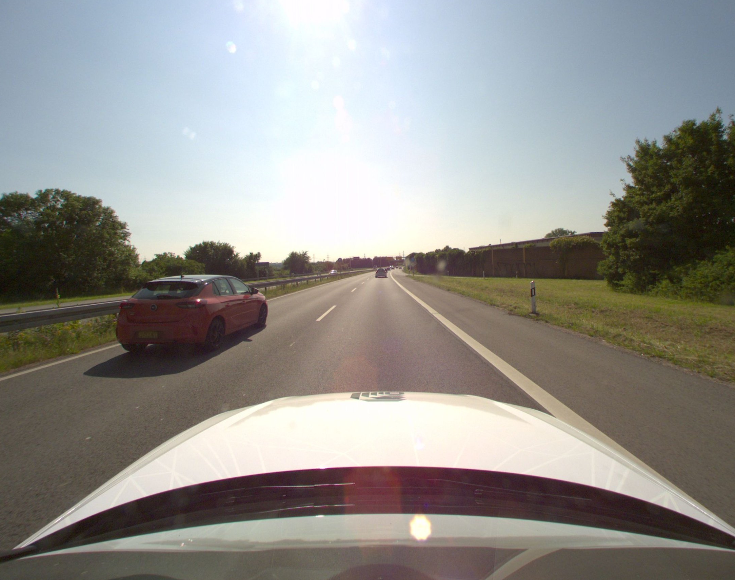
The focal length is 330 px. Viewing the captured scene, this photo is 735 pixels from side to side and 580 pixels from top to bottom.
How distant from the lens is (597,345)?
6.20m

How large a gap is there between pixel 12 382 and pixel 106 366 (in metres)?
1.64

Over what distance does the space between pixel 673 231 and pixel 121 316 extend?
28787mm

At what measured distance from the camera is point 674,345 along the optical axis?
6.07 metres

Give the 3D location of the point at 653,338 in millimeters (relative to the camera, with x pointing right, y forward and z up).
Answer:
(5961, 6825, -989)

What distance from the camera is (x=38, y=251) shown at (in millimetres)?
29534

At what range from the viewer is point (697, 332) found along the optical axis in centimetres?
795

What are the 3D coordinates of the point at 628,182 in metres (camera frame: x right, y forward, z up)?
(21.29, 25.88, 8.67)

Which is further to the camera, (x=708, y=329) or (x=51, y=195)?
(x=51, y=195)

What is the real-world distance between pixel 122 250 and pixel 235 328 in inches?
1238

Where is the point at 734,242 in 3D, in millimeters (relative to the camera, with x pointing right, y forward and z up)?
(20421, 17786, 2623)

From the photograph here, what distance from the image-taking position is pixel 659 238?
67.3 ft

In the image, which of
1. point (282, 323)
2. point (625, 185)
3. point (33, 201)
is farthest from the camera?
point (33, 201)

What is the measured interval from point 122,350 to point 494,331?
7.00m

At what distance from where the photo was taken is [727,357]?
5.25 m

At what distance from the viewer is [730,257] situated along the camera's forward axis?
16.5m

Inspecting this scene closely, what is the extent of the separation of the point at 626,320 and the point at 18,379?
1313cm

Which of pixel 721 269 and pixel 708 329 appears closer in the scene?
pixel 708 329

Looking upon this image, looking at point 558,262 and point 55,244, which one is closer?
point 55,244

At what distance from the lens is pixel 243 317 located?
7.68 m

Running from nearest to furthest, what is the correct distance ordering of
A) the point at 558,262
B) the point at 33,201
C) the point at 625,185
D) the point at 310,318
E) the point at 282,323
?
1. the point at 282,323
2. the point at 310,318
3. the point at 625,185
4. the point at 33,201
5. the point at 558,262

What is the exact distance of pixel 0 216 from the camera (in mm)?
26355

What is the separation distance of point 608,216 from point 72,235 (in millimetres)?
44613
